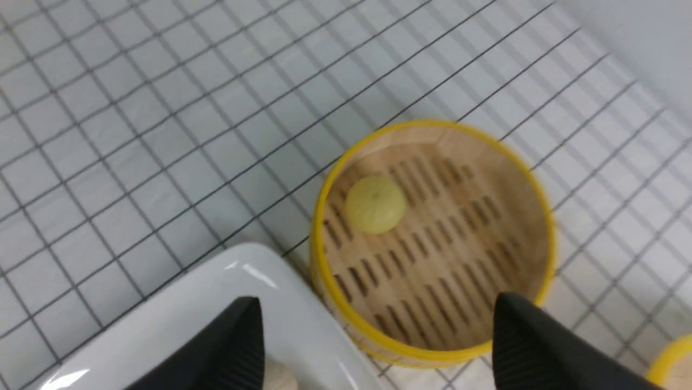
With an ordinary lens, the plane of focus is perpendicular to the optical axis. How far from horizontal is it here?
about 25°

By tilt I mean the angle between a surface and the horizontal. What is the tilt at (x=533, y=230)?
about 62°

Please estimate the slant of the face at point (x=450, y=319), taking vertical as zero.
about 82°

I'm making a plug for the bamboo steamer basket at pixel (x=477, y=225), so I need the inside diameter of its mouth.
about 22 cm

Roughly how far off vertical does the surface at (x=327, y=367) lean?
about 82°

